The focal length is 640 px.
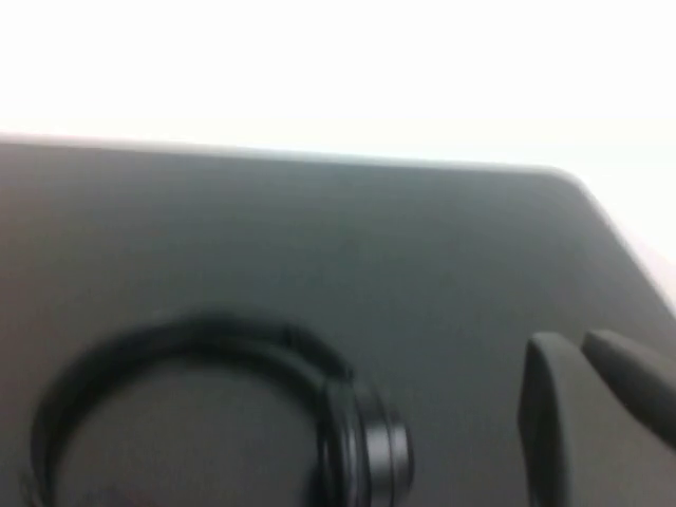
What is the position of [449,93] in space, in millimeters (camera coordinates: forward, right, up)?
(662, 124, 173)

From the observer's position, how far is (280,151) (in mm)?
684

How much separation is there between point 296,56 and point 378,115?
0.11 m

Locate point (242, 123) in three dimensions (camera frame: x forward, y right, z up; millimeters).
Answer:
(669, -91, 144)

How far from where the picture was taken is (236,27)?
61.2 cm

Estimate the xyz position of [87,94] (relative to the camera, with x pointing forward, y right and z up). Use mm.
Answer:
(642, -242, 166)

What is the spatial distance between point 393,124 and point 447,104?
59 mm

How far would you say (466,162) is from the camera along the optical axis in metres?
0.71

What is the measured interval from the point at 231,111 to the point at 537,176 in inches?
13.57

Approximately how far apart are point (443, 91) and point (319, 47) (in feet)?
0.45

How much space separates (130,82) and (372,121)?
24.7 cm

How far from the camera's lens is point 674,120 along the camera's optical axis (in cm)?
68.7

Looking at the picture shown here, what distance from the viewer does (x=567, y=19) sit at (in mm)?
625

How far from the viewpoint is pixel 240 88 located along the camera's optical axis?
2.121 feet

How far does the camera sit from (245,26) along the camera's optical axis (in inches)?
24.08

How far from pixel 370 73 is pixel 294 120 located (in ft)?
0.30

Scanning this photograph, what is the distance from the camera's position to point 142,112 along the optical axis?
0.66m

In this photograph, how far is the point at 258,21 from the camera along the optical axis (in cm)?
61.0
